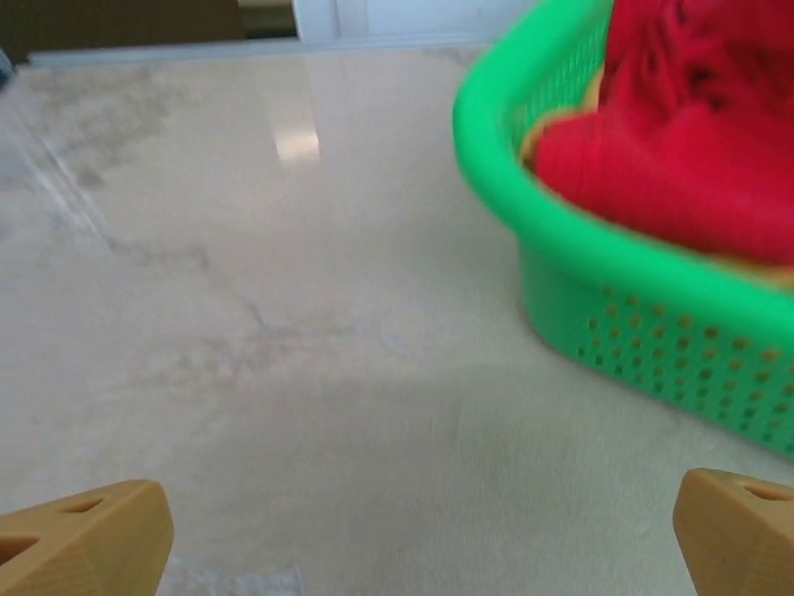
Prompt: Nudging the green basket @ x=735, y=352 so it sits nearer the image's vertical centre line means moving it which way, left or right?
Response: left

Prompt: Within the frame, could more equal-width items be lined up side by side to the right of the red fabric @ x=703, y=153 than to its left?
Response: no

